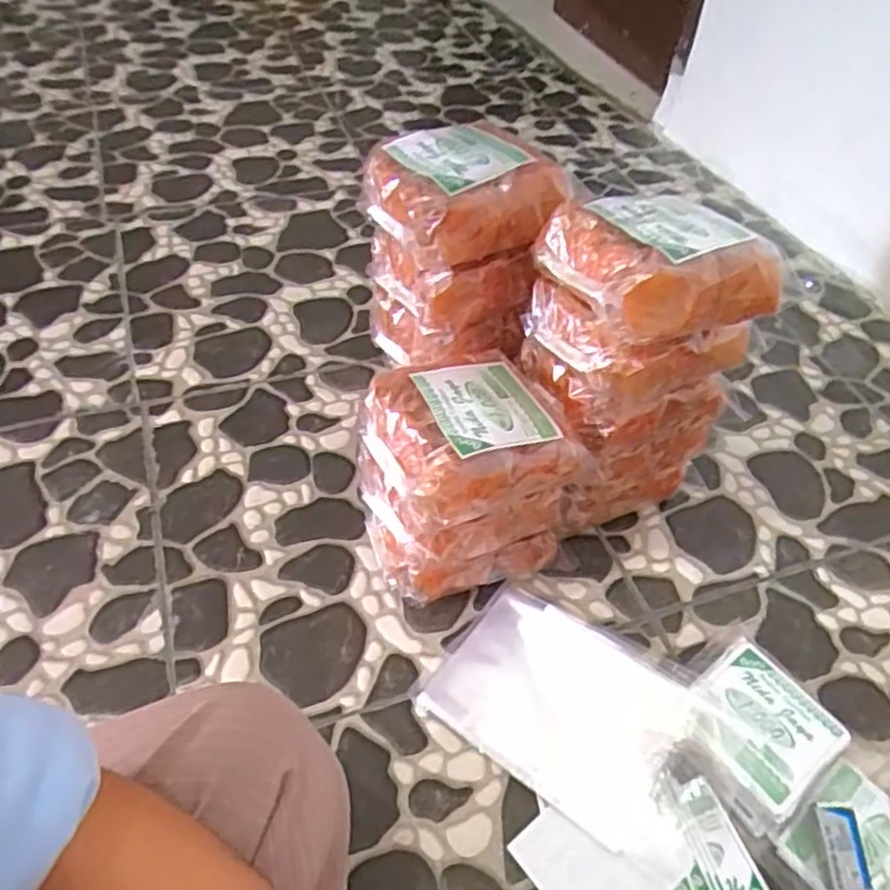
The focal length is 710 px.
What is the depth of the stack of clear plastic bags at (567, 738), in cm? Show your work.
Endpoints: (439, 665), (679, 846)
Actual span ≈ 23.9 cm
Span in the image = √((679 - 439)² + (846 - 665)²) = 301 px
Depth = focal length × actual span / span in the image = 710 × 23.9 / 301 = 56.4 cm
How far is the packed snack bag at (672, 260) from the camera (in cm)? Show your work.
Endpoints: (540, 273), (771, 244)
Actual span ≈ 17.1 cm
Span in the image = √((771 - 540)² + (273 - 244)²) = 233 px
Depth = focal length × actual span / span in the image = 710 × 17.1 / 233 = 52.1 cm
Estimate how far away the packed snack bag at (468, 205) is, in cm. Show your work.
Endpoints: (363, 193), (572, 193)
Actual span ≈ 17.2 cm
Span in the image = 572 - 363 = 209 px
Depth = focal length × actual span / span in the image = 710 × 17.2 / 209 = 58.4 cm
